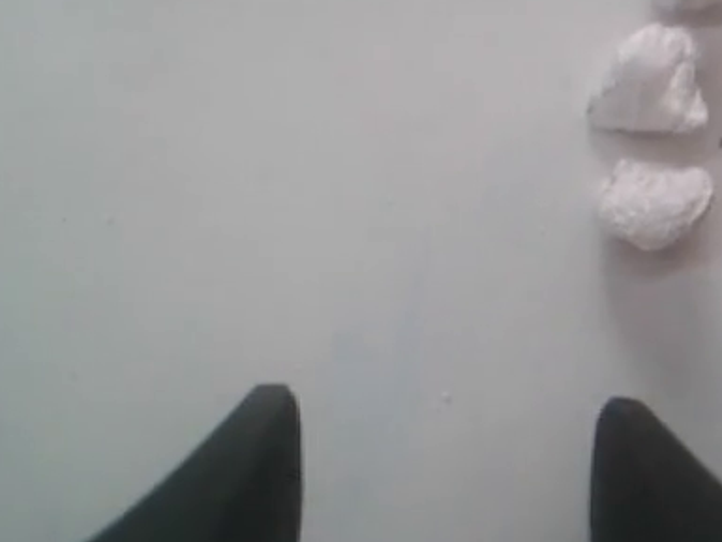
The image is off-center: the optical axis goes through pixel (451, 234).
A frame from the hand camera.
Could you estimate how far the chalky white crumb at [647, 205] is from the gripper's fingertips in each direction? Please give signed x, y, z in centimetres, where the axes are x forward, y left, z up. (4.9, -3.4, 3.8)
